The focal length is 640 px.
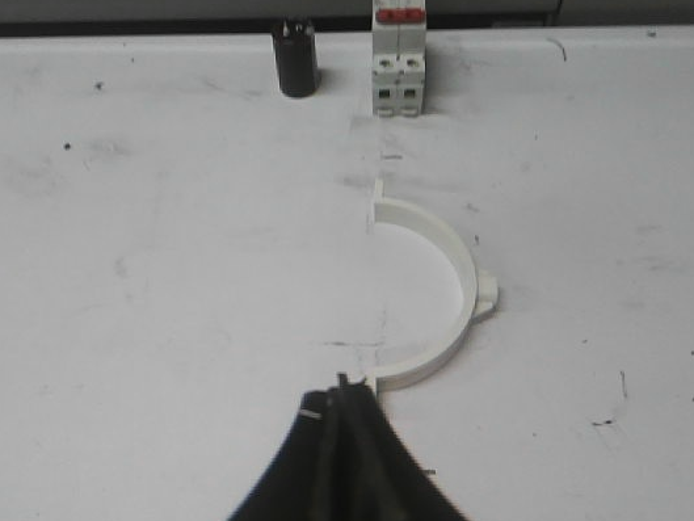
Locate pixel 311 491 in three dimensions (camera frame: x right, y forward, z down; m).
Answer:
(-0.004, 0.079, 0.028)

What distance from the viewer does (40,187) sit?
446mm

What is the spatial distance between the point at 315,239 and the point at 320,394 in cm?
30.5

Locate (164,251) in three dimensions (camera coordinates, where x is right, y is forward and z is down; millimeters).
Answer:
(-117, 410, -6)

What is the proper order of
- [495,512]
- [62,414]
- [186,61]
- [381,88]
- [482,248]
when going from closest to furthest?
[495,512] < [62,414] < [482,248] < [381,88] < [186,61]

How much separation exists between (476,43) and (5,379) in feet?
1.312

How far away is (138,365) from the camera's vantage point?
36.8cm

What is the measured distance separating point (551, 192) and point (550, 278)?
6.6 centimetres

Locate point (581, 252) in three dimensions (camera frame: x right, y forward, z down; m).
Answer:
(0.141, 0.394, -0.005)

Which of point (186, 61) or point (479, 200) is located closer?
point (479, 200)

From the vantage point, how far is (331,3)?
50.7 cm

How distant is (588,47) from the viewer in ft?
1.618

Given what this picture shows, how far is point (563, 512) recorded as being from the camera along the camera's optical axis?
1.030 ft

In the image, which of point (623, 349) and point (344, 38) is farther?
point (344, 38)

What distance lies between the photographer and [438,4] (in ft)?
1.656

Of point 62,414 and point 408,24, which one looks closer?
point 62,414

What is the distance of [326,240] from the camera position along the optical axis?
409 millimetres

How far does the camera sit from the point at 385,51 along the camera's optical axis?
1.422 feet

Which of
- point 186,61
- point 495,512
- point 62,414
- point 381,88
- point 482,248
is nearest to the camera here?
point 495,512

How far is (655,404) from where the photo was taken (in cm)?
34.1

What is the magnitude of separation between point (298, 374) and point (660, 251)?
226 millimetres

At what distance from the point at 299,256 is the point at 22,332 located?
0.562 feet
